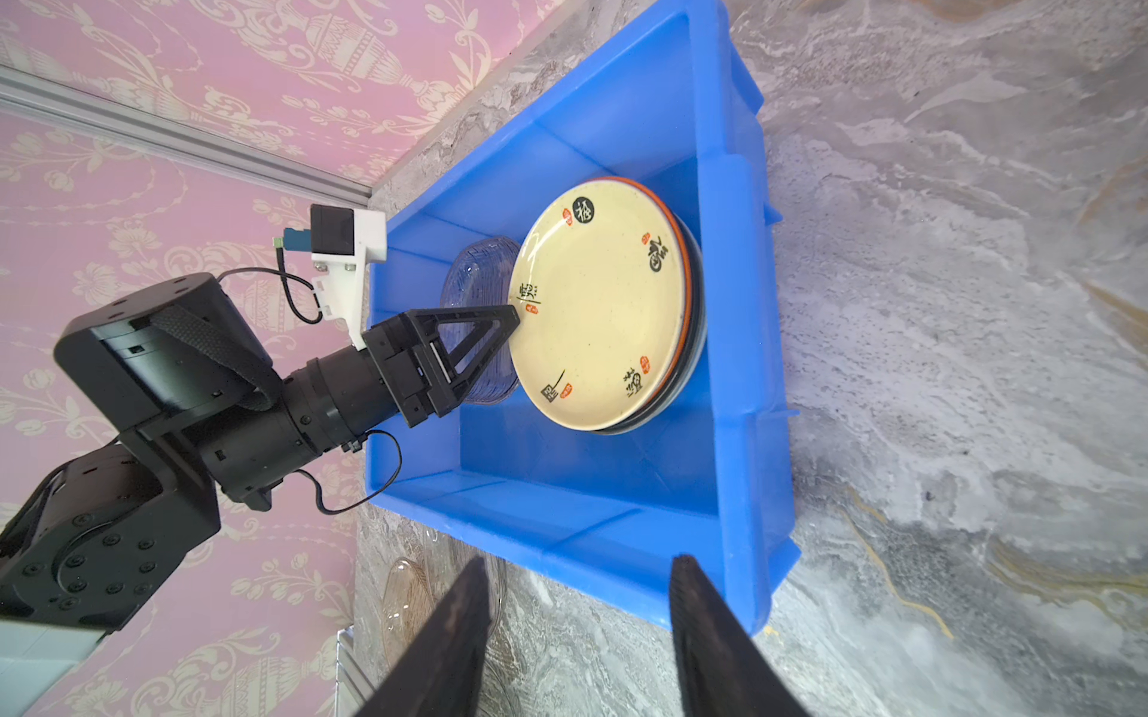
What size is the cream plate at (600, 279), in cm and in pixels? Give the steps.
Actual size ≈ 14.8 cm
Opposite edges: (600, 179), (600, 428)
Size in pixels = 428 − 179 = 249 px
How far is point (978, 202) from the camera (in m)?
0.173
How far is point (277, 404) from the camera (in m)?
0.254
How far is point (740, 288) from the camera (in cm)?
14.5
